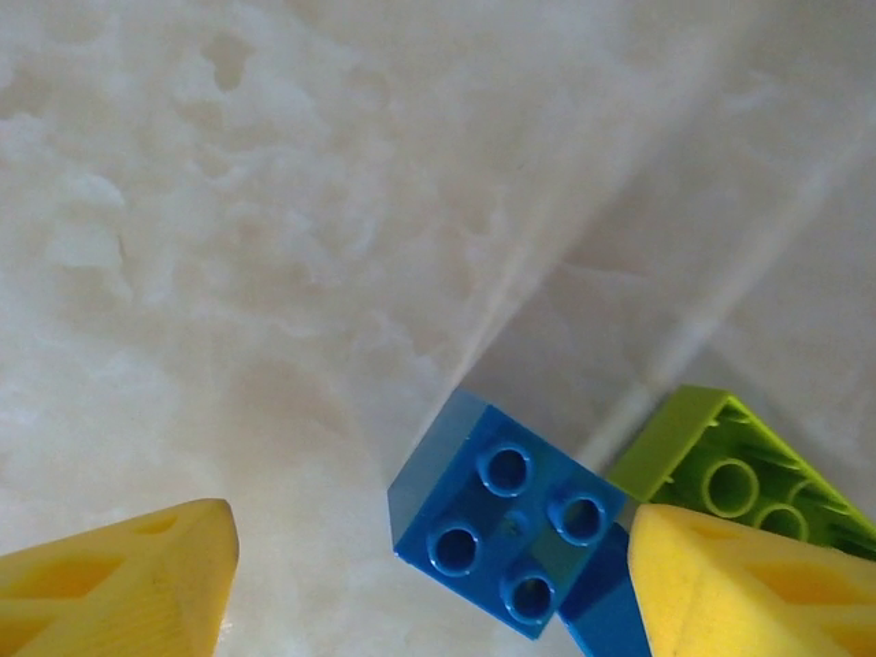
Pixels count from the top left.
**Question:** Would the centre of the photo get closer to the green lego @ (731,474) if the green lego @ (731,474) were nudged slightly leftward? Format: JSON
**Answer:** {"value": "yes"}

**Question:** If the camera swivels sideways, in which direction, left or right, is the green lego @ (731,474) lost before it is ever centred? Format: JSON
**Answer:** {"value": "left"}

